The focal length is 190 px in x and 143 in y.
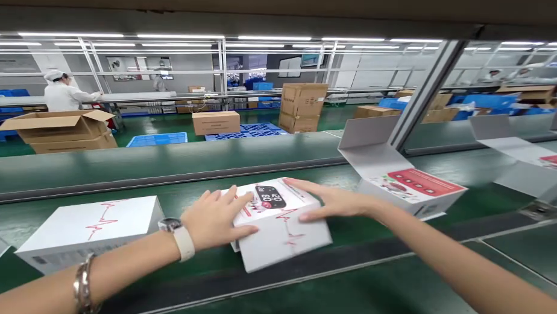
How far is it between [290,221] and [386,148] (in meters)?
0.382

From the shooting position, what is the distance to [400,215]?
1.002 ft

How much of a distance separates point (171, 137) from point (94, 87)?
10.604ft

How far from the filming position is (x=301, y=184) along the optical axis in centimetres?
37.9

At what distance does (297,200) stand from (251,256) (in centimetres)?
14.0

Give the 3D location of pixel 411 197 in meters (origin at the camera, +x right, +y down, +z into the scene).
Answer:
(0.238, 0.098, 0.423)

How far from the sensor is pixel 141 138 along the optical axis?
49.78 inches

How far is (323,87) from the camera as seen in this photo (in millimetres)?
2675

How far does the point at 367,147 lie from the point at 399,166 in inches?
3.51

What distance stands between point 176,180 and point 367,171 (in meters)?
0.509

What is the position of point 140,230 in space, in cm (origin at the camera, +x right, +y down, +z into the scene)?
(-20.3, 14.6, 24.3)

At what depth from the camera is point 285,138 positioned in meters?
3.017

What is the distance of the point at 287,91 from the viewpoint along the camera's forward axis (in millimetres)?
2668

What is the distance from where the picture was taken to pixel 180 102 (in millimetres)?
3574

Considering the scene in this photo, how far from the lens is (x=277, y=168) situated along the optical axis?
2.270 feet

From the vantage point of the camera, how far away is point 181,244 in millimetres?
192

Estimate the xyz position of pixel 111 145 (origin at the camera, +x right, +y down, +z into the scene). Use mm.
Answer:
(-1974, -168, 1830)
